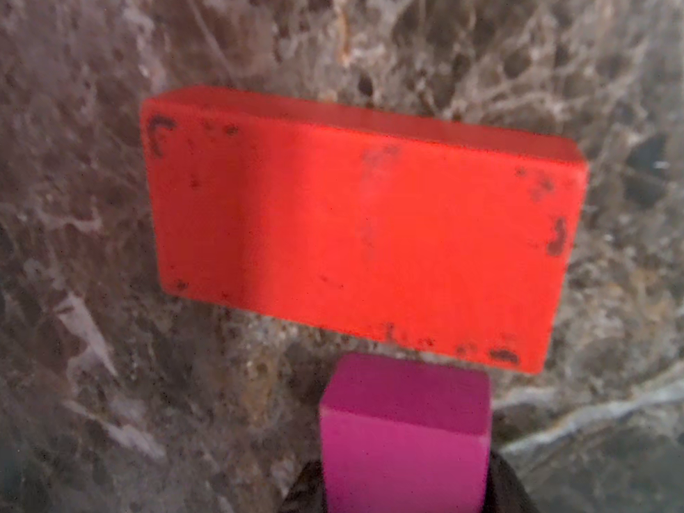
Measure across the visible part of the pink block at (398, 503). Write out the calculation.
Physical size ≈ 2.8 cm
Endpoints: (326, 500), (481, 507)
Size in the image = √((481 - 326)² + (507 - 500)²) = 155 px
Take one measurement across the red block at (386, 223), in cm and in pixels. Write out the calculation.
Physical size ≈ 6.1 cm
Endpoints: (147, 177), (567, 259)
Size in the image = √((567 - 147)² + (259 - 177)²) = 428 px
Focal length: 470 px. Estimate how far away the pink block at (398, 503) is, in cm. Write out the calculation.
Depth = focal length · physical size / size in the image = 470 · 2.8 / 155 = 8.5 cm
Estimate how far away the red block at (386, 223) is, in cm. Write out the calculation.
Depth = focal length · physical size / size in the image = 470 · 6.1 / 428 = 6.7 cm
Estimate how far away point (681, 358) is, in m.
0.078
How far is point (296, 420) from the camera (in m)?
0.102
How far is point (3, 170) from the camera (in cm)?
9.4
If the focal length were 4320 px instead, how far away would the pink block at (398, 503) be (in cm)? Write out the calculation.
Depth = focal length · physical size / size in the image = 4320 · 2.8 / 155 = 78.0 cm
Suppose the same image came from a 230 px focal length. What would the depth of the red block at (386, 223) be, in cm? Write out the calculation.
Depth = focal length · physical size / size in the image = 230 · 6.1 / 428 = 3.3 cm
